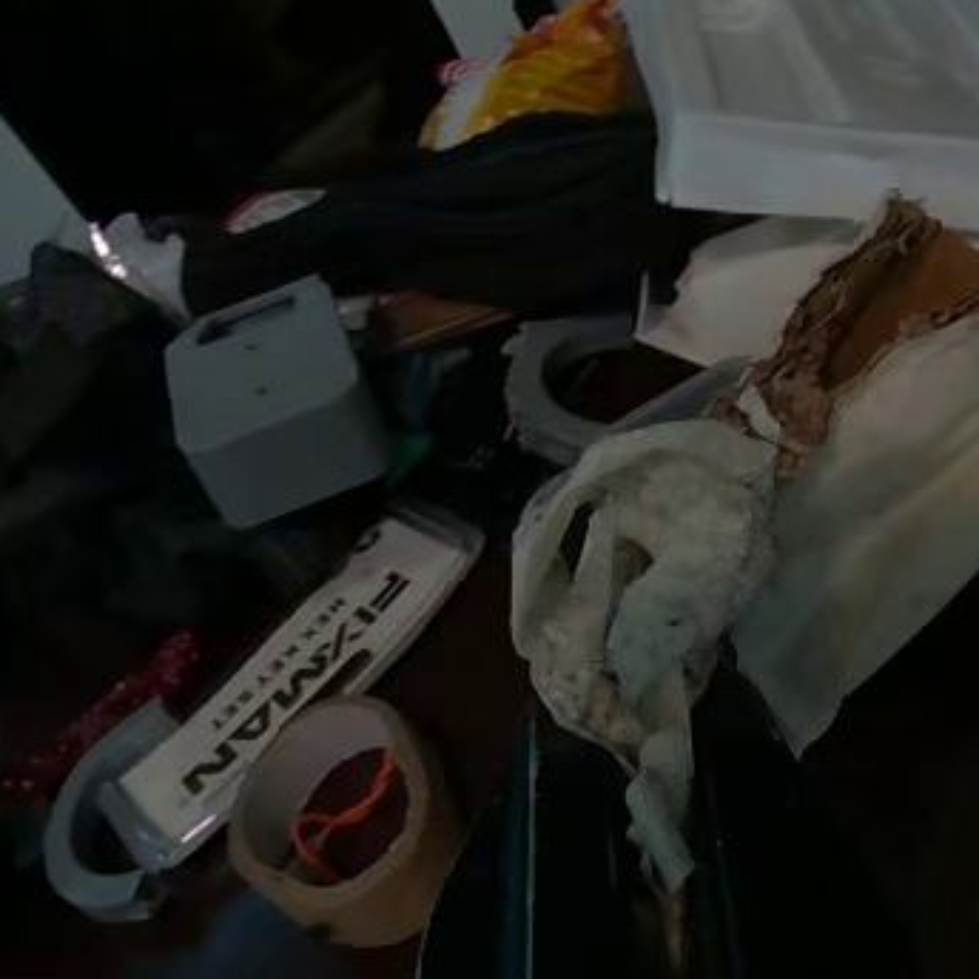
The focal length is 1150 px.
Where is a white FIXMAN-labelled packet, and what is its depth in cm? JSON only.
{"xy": [368, 613], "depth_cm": 30.1}
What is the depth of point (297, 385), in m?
0.281
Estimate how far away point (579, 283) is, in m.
0.320
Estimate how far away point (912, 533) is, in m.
0.108
